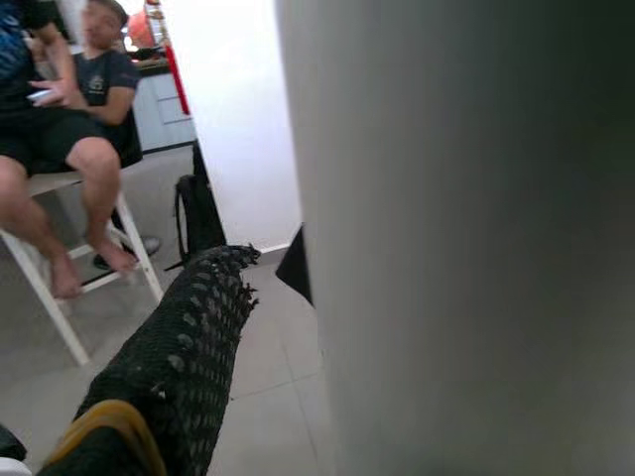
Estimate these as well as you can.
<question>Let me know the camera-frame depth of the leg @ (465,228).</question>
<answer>That's 43 mm.</answer>
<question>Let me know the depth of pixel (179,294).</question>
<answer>That's 82 mm.</answer>
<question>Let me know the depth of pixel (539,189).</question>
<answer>That's 40 mm.</answer>
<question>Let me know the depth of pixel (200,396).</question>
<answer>That's 60 mm.</answer>
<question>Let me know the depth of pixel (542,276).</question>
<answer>That's 43 mm.</answer>
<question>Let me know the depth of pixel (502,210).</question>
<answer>That's 41 mm.</answer>
